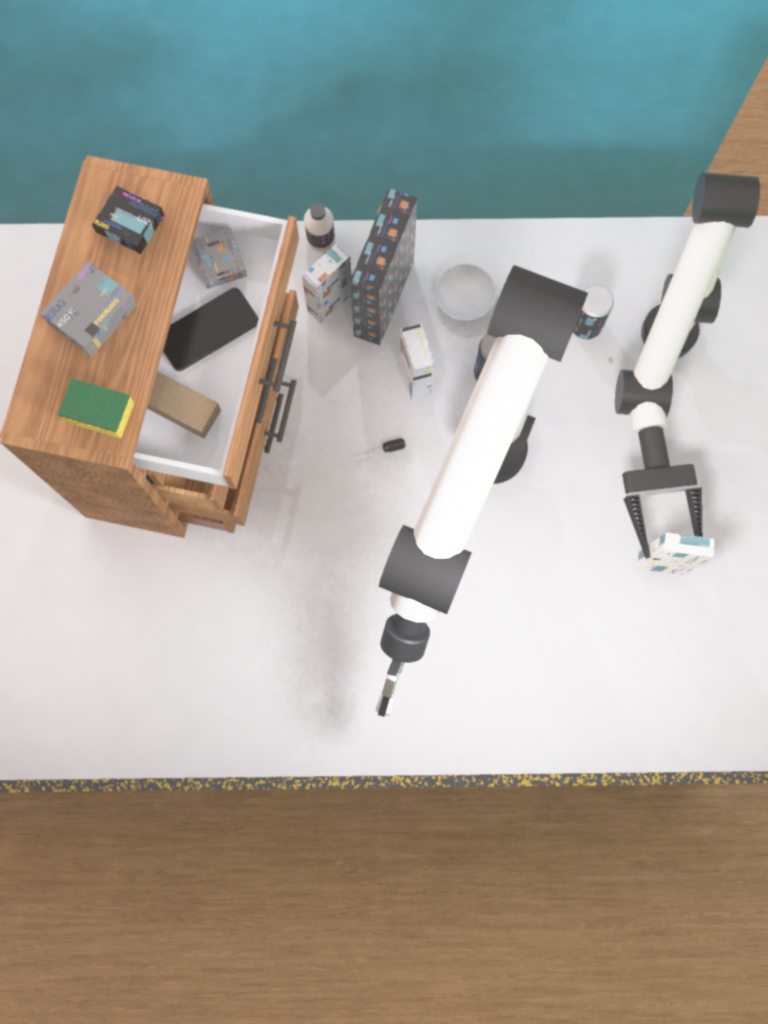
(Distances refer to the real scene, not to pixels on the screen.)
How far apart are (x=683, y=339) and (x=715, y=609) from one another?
1.680 feet

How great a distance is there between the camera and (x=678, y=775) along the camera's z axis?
1861 mm

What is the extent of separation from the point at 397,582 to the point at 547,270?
918 millimetres

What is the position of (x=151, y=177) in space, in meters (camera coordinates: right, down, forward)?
(-0.368, -0.530, 1.797)

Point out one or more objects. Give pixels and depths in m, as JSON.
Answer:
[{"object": "box", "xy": [89, 308], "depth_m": 1.702}]

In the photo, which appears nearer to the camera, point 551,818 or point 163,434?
point 163,434

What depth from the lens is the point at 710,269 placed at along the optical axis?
1.949 meters

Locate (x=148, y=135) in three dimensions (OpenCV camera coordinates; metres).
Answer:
(-0.544, -0.870, 2.622)

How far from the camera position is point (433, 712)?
2095mm

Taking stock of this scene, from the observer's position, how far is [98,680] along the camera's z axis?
2109 mm

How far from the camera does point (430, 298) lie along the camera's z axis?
2284 mm

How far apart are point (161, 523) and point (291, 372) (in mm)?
413

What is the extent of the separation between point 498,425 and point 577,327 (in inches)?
27.66

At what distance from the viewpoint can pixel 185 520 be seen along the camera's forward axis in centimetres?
213.8

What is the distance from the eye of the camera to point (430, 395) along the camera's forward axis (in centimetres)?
223.2

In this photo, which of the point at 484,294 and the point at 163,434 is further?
the point at 484,294

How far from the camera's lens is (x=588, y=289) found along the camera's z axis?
215.7 centimetres

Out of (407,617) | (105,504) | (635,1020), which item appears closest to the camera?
(407,617)
